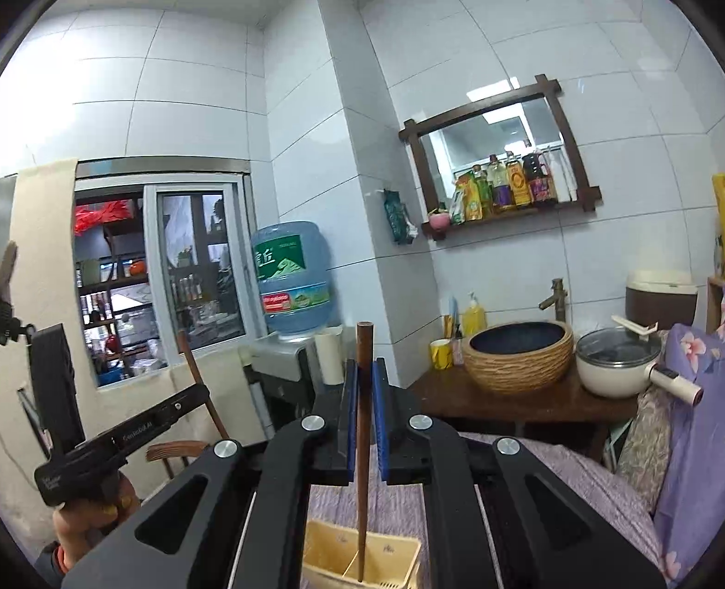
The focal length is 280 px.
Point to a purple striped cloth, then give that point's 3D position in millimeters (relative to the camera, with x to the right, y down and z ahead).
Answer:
[570, 477], at (389, 343, 339)

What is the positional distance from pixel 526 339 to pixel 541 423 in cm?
36.7

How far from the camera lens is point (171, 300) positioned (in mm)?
898

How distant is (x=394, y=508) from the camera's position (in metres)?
0.419

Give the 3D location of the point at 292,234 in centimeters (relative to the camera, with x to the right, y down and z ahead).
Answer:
(-23.5, -20.1, 92.3)

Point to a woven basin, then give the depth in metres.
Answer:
(520,357), 0.668 metres

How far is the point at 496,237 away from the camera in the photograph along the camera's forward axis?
1.048m

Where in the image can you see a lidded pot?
[616, 360]

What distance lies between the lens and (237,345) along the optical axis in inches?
42.01

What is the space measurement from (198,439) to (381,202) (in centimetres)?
113.1

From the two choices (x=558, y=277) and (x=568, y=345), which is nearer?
(x=568, y=345)

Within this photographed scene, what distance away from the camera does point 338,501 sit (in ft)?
1.516

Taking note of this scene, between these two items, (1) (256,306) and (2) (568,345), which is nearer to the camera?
(2) (568,345)

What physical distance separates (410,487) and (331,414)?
53.7cm

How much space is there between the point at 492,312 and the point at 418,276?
35.2 centimetres

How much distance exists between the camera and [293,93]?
1.069 metres

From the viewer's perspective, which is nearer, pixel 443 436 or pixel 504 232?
pixel 443 436

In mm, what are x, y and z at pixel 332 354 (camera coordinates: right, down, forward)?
(-92, 185, 857)

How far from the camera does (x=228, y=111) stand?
41.20 inches

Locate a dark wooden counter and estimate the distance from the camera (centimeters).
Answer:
(524, 403), 66.7 centimeters

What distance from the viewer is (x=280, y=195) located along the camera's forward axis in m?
1.225
